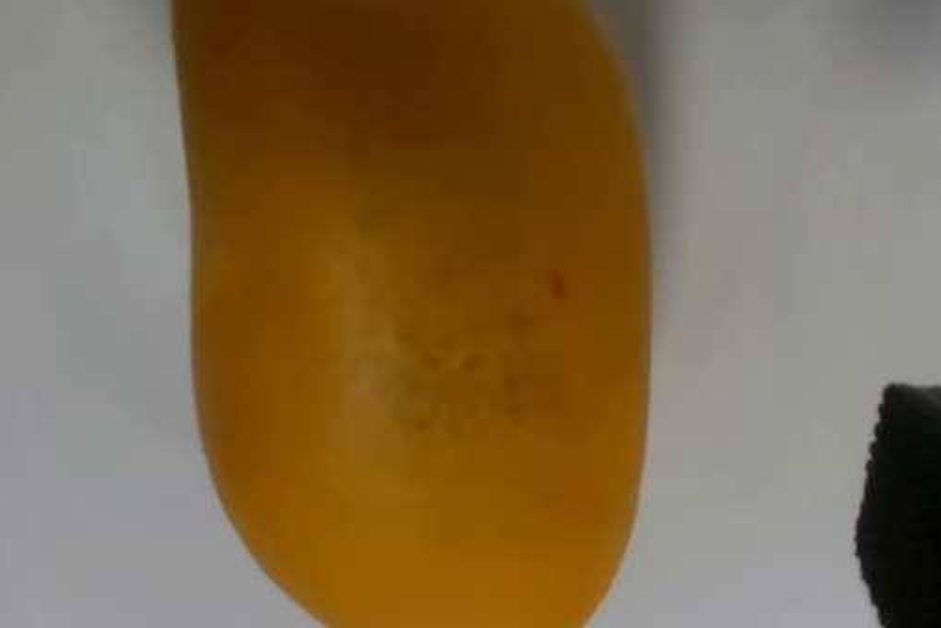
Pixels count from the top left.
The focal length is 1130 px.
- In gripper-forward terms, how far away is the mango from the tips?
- 9 mm
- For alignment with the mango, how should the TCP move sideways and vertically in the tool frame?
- 3 mm left; 22 mm up
